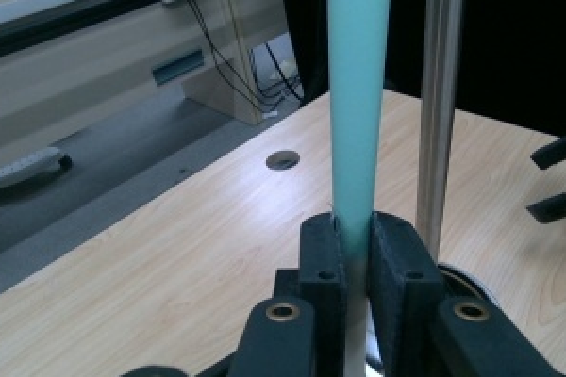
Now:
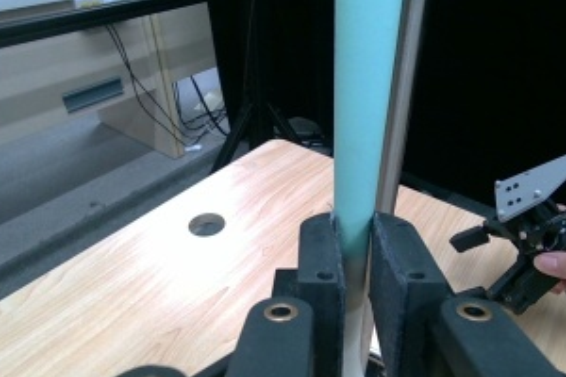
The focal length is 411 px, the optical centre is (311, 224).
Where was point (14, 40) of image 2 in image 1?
[109, 15]
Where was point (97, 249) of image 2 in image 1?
[186, 184]
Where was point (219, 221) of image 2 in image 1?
[295, 157]
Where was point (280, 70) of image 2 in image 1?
hidden
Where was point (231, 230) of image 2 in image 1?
[306, 164]
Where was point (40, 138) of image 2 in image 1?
[135, 115]
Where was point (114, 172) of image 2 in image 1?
[199, 141]
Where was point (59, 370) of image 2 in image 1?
[159, 279]
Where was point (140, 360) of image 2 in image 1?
[226, 272]
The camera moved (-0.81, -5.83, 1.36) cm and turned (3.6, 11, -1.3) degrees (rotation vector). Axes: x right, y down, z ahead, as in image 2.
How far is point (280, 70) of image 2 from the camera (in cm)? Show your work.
Same point in image 1: hidden, so can't triangulate
Depth by eye ~ 148.3 cm
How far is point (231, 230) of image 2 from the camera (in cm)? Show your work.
Same point in image 1: (306, 164)
Lens distortion: small
With the camera's turn undone = (306, 164) rotated by (-3.6, -11, 1.3) degrees = (227, 188)
Disparity in y = 188 - 230 = -42 px
Pixels from centre = 188 - 224 = -36 px
Depth = (focal length * move down - pixels from centre * move ahead) / disparity = (411 * (-5.83) - (-36) * 1.36) / (-42) = (-2396.13 - (-48.96)) / (-42) = -2347.17 / (-42) = 55.9 cm
